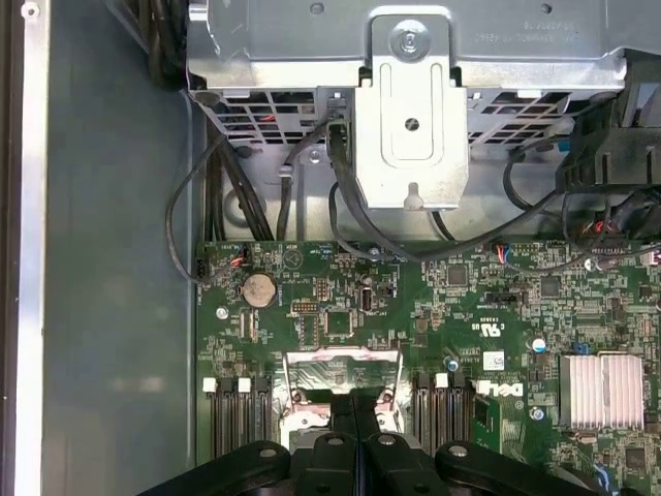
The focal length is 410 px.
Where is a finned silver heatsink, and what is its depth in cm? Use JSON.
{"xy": [600, 386], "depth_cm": 24.4}
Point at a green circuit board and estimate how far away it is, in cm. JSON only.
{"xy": [465, 312], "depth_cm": 25.5}
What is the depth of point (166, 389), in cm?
21.6
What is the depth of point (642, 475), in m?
0.252
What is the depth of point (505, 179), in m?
0.245
